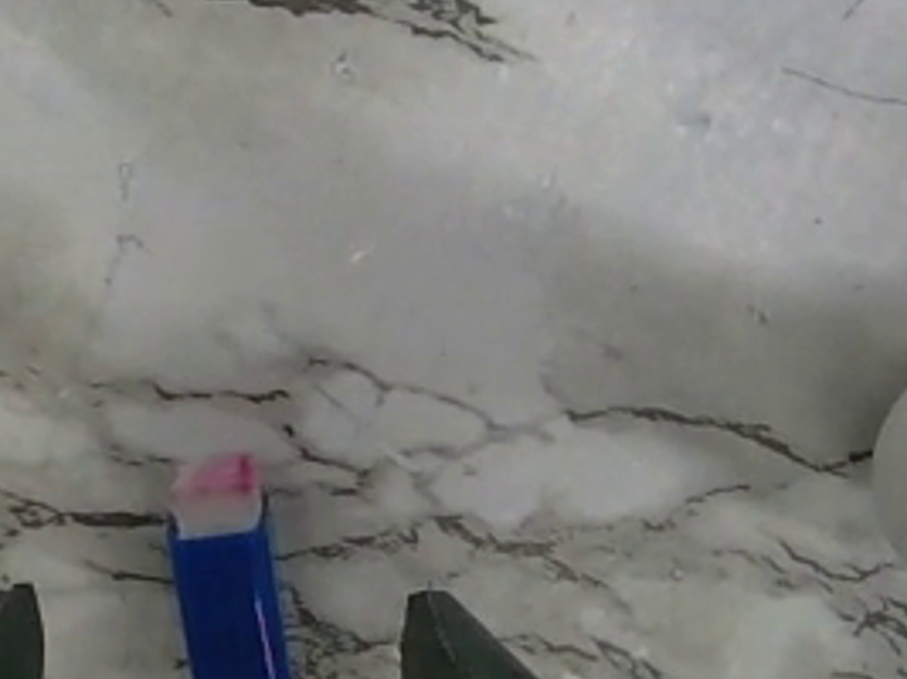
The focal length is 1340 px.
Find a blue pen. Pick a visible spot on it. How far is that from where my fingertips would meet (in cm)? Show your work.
Where the fingertips would meet: pixel (219, 622), depth ~ 14.9 cm
Blue pen: pixel (219, 507), depth ~ 16.5 cm
Ahead = object depth - fingertip depth = 16.5 - 14.9 = 1.6 cm
Right of the fingertips ~ -0.1 cm
Down from the fingertips ~ -1.2 cm
Straight-line distance = sqrt(ahead**2 + right**2 + down**2) = sqrt(1.6**2 + (-0.1)**2 + (-1.2)**2) = 2.0 cm
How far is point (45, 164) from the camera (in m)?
0.163
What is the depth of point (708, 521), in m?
0.177
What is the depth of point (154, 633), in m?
0.184
